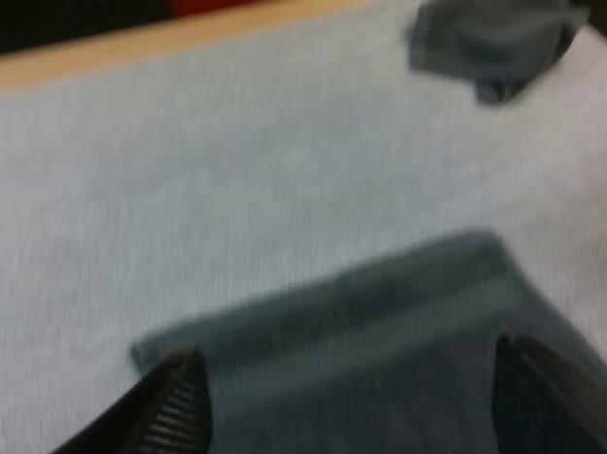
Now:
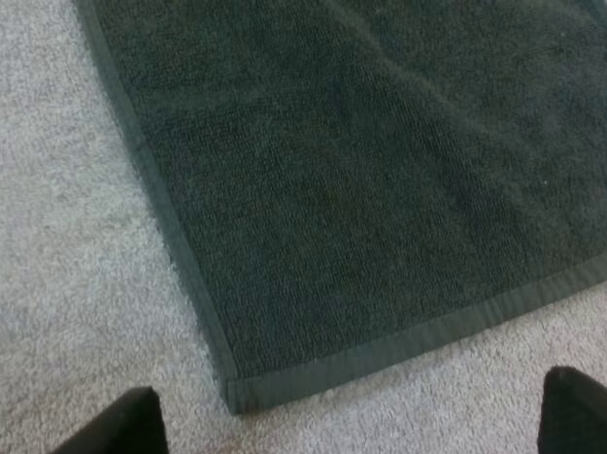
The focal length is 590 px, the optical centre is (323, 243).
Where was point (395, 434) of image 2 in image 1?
out of view
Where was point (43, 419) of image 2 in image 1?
out of view
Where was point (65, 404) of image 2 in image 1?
out of view
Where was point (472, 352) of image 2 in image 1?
out of view
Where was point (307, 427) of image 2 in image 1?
out of view
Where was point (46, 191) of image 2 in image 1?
out of view
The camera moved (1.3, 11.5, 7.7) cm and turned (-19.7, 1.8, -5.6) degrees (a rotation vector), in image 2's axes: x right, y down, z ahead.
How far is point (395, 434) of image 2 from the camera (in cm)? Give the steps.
Same point in image 1: out of view, so can't triangulate
Depth ≈ 25.8 cm
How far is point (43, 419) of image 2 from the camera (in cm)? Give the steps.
Same point in image 1: out of view, so can't triangulate
Depth ≈ 22.9 cm
